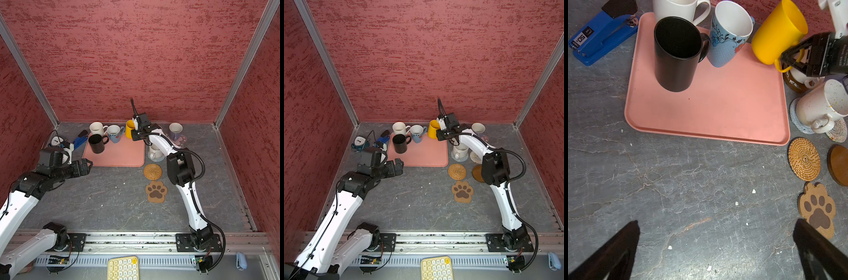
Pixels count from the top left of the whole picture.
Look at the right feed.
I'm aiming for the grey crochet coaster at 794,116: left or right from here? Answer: right
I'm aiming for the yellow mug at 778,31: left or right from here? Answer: right
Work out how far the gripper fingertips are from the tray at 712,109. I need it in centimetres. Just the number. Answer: 29.3
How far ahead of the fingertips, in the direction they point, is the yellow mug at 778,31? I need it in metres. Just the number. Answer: 0.323
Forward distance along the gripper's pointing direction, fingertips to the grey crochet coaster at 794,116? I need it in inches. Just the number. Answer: 14.1
